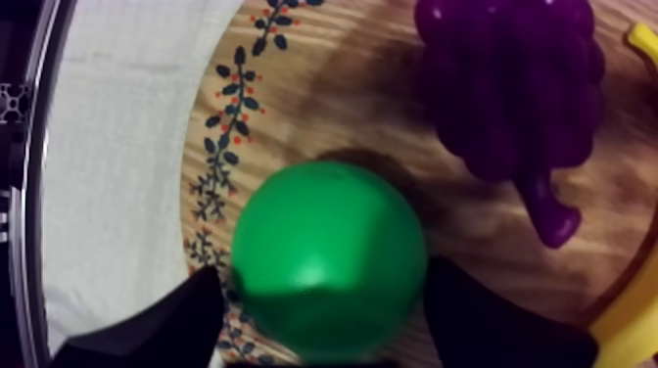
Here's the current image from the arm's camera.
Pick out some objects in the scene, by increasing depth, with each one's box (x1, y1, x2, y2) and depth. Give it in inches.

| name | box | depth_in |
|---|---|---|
| purple toy grapes | [415, 0, 605, 248] | 3.7 |
| yellow toy banana | [590, 24, 658, 368] | 4.1 |
| round wooden board | [181, 0, 658, 366] | 5.7 |

